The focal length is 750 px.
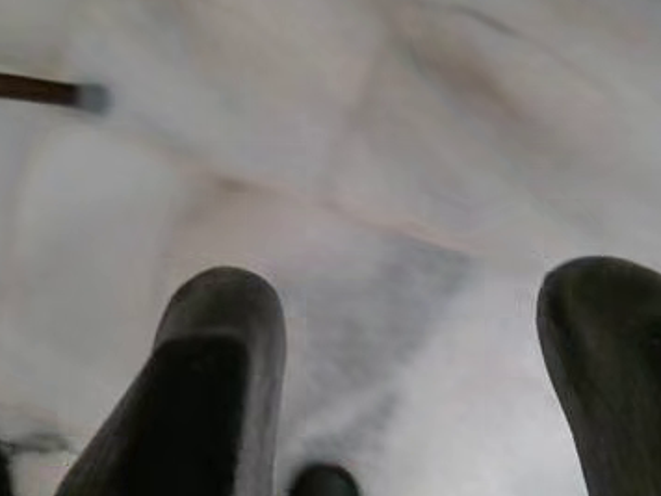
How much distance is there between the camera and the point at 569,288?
9.6 centimetres

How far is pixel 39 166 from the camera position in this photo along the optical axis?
2.231ft

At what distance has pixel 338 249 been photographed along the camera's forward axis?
2.132 feet

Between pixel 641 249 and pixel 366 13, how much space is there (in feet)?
1.03

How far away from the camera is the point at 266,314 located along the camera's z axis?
9.2cm

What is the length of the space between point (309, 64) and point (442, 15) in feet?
0.41

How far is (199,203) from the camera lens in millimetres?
662

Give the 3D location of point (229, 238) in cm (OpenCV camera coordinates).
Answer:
(-8.9, -0.8, 65.6)

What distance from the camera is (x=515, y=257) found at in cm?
64.1

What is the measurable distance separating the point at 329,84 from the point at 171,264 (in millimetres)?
212

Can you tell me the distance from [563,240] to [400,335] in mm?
160

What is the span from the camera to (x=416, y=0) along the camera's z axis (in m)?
0.68

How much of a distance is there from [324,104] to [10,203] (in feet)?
0.98

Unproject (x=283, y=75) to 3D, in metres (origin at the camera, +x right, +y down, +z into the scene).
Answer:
(-0.043, -0.154, 0.673)

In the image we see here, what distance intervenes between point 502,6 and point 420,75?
0.09m

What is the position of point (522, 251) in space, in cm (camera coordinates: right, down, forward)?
(16.2, 0.4, 64.1)

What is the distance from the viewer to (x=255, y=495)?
0.07 m

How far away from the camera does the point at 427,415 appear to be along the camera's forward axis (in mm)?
627
